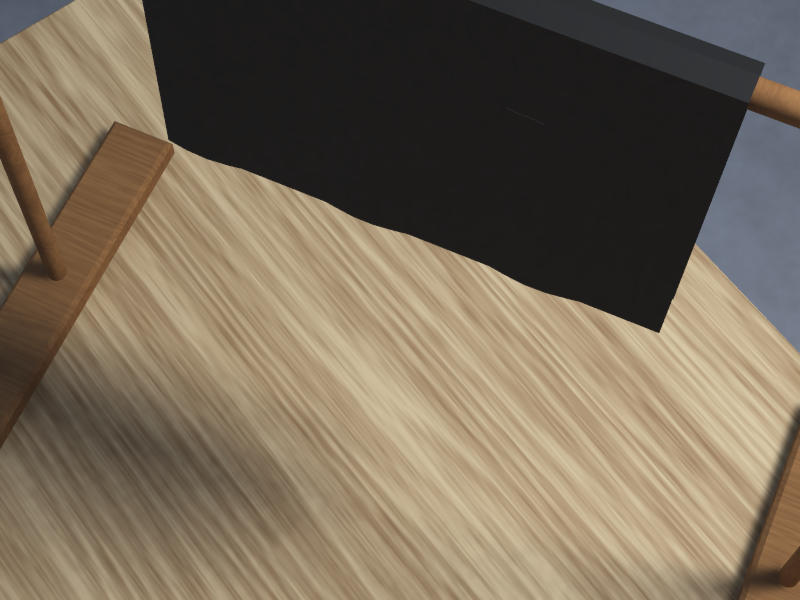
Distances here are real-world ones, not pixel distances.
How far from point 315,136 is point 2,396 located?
0.845ft

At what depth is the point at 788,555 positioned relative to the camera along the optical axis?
64.7 cm

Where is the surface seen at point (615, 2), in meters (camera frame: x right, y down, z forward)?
(0.236, -0.325, 1.742)

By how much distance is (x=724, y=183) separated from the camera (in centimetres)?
164.4

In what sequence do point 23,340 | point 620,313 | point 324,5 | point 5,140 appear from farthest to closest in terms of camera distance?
1. point 23,340
2. point 5,140
3. point 620,313
4. point 324,5

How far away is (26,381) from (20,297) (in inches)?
1.57

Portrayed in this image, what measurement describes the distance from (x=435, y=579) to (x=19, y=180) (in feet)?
0.76

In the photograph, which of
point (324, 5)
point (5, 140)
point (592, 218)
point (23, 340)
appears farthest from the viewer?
point (23, 340)

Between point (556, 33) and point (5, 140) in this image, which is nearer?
point (556, 33)

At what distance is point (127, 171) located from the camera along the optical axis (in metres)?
0.72

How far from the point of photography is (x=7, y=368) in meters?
0.68

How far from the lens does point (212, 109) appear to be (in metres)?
0.49

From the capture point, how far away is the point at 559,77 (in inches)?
15.79

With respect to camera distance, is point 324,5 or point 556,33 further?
point 324,5

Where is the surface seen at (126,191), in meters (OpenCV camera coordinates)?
(-0.123, -0.049, 0.716)

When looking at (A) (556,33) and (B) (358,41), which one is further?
(B) (358,41)

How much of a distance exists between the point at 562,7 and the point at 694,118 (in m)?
0.04

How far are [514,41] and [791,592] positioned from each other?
330mm

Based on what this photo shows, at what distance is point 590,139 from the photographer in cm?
41.8

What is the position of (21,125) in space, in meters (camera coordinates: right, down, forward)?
(-0.177, -0.081, 0.744)

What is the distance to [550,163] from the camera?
43.5 cm

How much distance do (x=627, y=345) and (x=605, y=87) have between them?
0.32 meters

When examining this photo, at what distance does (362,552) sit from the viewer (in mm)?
657
